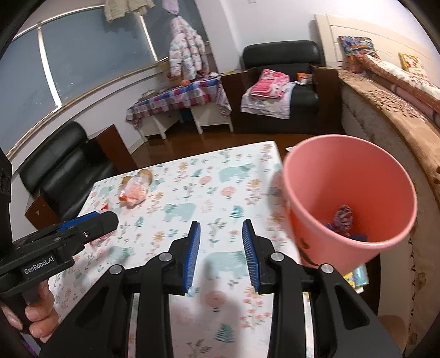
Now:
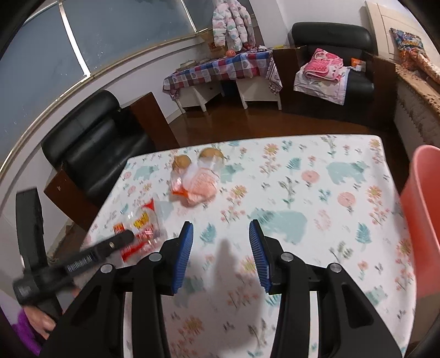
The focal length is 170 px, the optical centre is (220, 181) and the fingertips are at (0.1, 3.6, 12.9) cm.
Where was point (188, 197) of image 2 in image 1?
[127, 201]
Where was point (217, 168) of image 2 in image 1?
[145, 181]
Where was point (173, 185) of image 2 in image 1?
[119, 194]
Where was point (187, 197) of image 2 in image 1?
[127, 201]
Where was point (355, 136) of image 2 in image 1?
[250, 145]
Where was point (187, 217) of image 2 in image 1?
[129, 215]
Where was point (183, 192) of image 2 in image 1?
[124, 197]
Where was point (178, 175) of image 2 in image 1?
[122, 188]
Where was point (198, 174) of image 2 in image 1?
[132, 185]
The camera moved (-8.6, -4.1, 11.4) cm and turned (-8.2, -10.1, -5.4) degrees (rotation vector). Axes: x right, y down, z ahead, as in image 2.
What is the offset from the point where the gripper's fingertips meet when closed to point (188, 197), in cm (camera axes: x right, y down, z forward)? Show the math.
Match in image 1: (127, 201)
Lens distortion: significant, but it mostly cancels in the depth
With the camera's turn undone = (127, 201) rotated by (8.2, 10.1, 5.4) degrees = (163, 169)
Disparity in y = 169 - 197 = -28 px
Pixels from centre = 169 - 181 = -12 px
Depth = (focal length · move down - pixels from centre · move ahead) / disparity = (170 · (-4.1) - (-12) · 11.4) / (-28) = (-697 - (-136.8)) / (-28) = -560.2 / (-28) = 20.0 cm
Right of the camera ≈ -3.9 cm
Down from the camera ≈ 1.8 cm
From the fingertips = (right, down, depth) - fingertips = (-3.9, 1.8, 20.0) - (0.1, 3.6, 12.9) = (-4.0, -1.8, 7.1) cm
Would closing now pinch that exact spot? no
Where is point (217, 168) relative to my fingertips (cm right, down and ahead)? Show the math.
Match in image 1: (145, 181)
Lens distortion: too large to triangulate
Estimated depth ≈ 20.9 cm
Right of the camera = (x - centre x) · depth / focal length = (217 - 220) · 20.9 / 170 = -0.4 cm
Down from the camera = (y - centre y) · depth / focal length = (168 - 181) · 20.9 / 170 = -1.6 cm
From the fingertips = (right, down, depth) - fingertips = (-0.4, -1.6, 20.9) - (0.1, 3.6, 12.9) = (-0.5, -5.2, 8.0) cm
Would closing now pinch that exact spot? no
